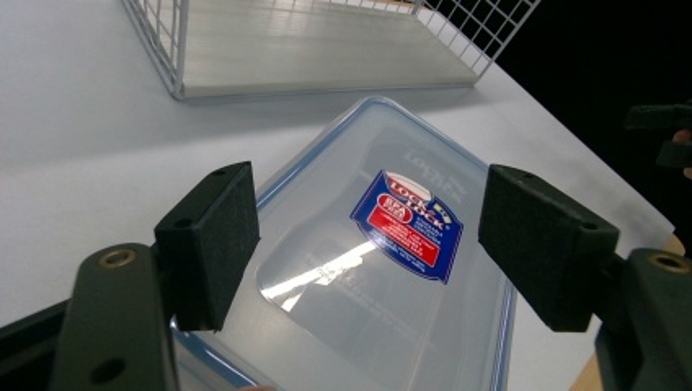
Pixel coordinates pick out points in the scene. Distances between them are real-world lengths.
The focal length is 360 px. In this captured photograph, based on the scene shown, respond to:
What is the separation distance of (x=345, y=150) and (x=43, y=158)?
0.632 feet

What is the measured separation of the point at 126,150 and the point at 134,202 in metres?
0.040

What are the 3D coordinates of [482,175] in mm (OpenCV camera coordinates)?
(137, -21, 356)

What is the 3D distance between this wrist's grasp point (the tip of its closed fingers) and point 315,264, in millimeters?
116

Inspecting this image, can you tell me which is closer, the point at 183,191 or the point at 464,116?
the point at 183,191

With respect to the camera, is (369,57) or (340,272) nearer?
(340,272)

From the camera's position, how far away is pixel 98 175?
0.638 feet

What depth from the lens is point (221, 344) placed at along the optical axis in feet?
0.534

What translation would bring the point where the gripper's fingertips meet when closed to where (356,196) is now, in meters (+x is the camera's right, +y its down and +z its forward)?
(0.003, 0.005, 0.156)

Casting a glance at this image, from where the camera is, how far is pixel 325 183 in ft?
0.856

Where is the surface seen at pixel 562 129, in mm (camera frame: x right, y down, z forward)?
(326, -100, 532)

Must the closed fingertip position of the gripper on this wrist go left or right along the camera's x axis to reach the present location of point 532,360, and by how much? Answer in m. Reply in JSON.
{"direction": "right", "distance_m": 0.120}

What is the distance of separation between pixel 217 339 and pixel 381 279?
0.339 feet

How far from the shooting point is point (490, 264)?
0.278 metres

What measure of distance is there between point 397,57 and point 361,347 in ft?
1.112

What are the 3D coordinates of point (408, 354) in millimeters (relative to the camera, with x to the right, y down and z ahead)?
(36, 90, 200)

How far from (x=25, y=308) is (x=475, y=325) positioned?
9.37 inches

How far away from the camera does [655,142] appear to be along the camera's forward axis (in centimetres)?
54.6

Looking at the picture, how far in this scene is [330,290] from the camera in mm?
205

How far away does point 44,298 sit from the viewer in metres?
0.148

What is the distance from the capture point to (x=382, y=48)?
0.419 metres

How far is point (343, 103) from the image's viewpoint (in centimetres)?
33.5

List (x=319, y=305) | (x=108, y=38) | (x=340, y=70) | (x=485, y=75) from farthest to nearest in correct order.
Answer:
(x=485, y=75)
(x=340, y=70)
(x=108, y=38)
(x=319, y=305)

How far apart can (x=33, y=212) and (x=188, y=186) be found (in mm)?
72

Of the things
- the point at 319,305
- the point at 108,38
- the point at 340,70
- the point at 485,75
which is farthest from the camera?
the point at 485,75

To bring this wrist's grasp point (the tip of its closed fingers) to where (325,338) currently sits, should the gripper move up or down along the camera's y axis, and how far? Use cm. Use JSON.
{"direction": "down", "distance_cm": 7.9}
